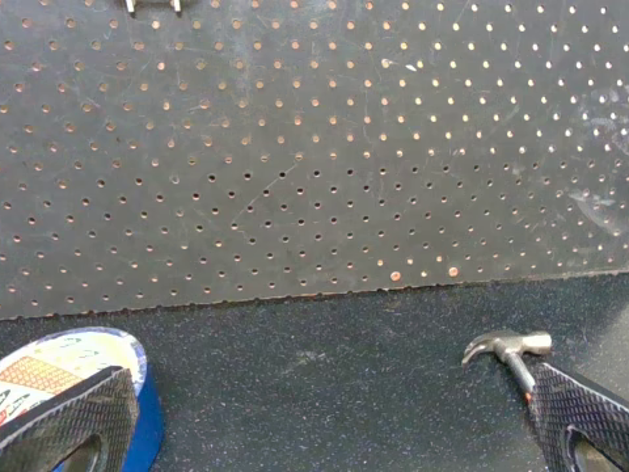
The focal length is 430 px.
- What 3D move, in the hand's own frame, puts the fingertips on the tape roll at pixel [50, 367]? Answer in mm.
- It's 161 millimeters left, 103 millimeters down and 100 millimeters forward.
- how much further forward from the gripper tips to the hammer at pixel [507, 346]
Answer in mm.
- That'd be 155 millimeters.
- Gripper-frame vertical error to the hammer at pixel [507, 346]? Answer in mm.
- In the gripper frame, the vertical correction needed to align with the hammer at pixel [507, 346] is 132 millimeters down.
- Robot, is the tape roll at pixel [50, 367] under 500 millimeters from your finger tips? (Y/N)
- Y
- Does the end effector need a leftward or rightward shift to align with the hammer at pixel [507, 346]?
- That's right.
